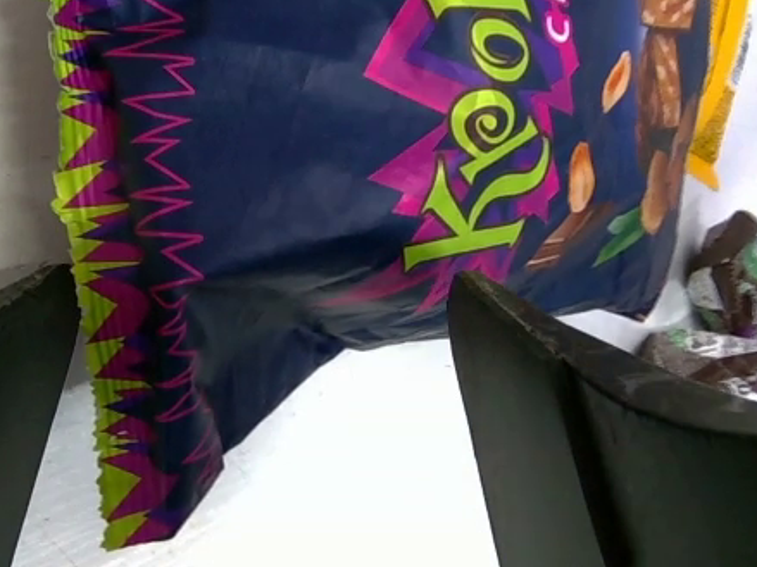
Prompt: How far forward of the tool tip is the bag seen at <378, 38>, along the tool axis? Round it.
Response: 3 centimetres

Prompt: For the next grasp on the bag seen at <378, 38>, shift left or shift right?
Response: right

